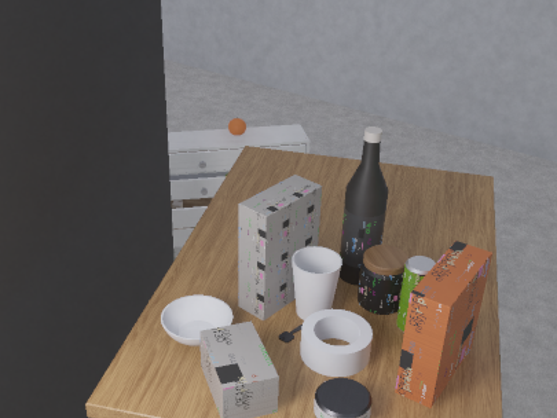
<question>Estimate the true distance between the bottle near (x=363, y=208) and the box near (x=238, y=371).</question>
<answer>Roughly 0.40 meters</answer>
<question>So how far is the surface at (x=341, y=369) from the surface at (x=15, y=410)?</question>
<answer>Roughly 0.61 meters</answer>
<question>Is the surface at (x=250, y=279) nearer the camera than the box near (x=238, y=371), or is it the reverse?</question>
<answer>The box near (x=238, y=371)</answer>
